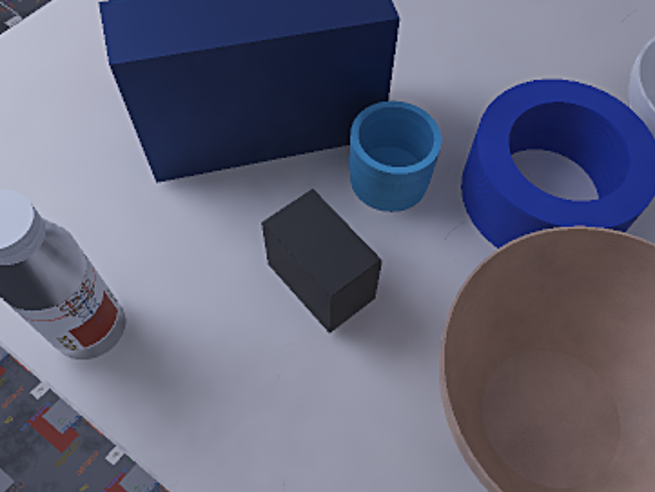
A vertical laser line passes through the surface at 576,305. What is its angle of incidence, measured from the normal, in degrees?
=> roughly 59 degrees
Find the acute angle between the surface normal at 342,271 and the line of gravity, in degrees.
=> roughly 0 degrees
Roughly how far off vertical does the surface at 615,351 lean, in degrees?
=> roughly 35 degrees
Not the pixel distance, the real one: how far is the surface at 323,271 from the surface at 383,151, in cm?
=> roughly 13.1 centimeters
